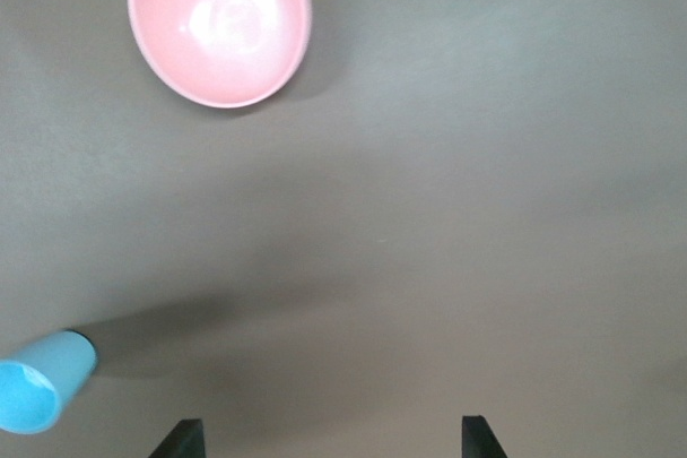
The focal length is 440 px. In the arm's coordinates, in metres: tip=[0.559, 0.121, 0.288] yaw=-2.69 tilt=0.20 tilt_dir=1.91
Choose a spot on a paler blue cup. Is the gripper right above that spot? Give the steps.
Paler blue cup: at (43, 374)
Going straight down, the gripper lands at: (356, 235)
Error right in the image: about -0.282 m
Error up in the image: about -0.105 m
Image right, in the arm's axes = (cos(yaw), sin(yaw)) = (cos(-2.69), sin(-2.69)) = (-0.900, -0.436)
Image up, in the arm's axes = (-sin(yaw), cos(yaw)) = (0.436, -0.900)
Move = error right * image right + error up * image up = -0.282 * (-0.900, -0.436) + (-0.105) * (0.436, -0.900) = (0.208, 0.217) m
Target = tip + move = (0.559, 0.121) + (0.208, 0.217) = (0.767, 0.338) m
Length of the move = sqrt(0.208^2 + 0.217^2) = 0.301 m
Lined up (within 0.02 m)? 0.301 >= 0.02, so no
